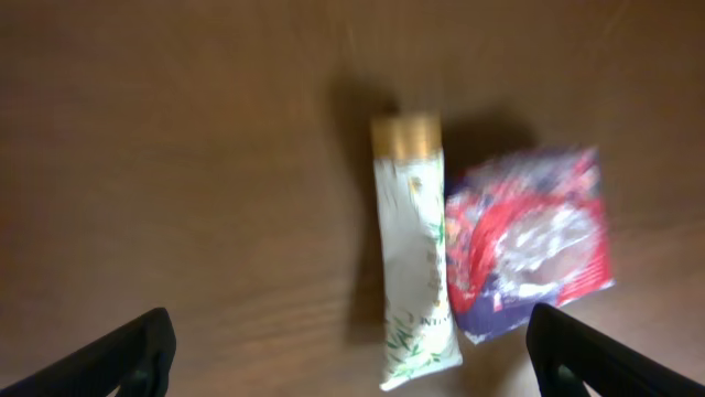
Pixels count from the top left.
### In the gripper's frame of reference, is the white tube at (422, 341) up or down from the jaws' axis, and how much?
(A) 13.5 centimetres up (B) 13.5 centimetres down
(B) 13.5 centimetres down

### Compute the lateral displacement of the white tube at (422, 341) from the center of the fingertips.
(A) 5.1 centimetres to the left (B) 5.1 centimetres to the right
(B) 5.1 centimetres to the right

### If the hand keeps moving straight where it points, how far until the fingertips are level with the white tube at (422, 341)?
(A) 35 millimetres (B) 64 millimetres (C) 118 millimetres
(C) 118 millimetres

